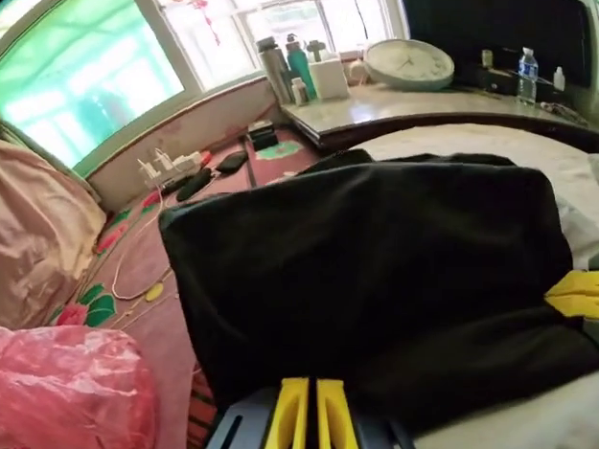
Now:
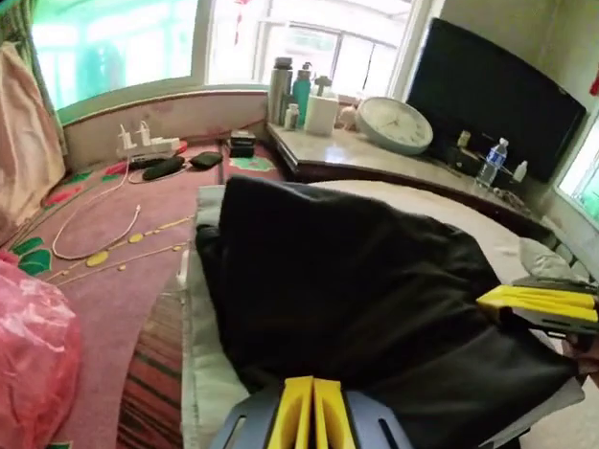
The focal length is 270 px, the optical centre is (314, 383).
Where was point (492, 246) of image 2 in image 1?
[558, 171]
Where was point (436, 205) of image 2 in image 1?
[483, 137]
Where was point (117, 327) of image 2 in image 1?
[183, 356]
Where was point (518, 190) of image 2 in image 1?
[565, 101]
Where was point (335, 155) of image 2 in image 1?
[362, 113]
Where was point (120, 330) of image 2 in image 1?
[186, 359]
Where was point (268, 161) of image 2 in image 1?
[294, 142]
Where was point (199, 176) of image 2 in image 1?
[230, 180]
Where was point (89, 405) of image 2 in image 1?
[171, 435]
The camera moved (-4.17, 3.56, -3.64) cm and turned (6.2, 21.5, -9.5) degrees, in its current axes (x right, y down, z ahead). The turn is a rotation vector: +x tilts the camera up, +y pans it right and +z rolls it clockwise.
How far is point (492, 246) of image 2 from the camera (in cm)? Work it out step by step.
In image 1: (558, 171)
Lens distortion: too large to triangulate
Estimated depth ≈ 57.0 cm
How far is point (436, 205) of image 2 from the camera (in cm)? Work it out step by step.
In image 1: (483, 137)
Lens distortion: too large to triangulate
Estimated depth ≈ 61.9 cm
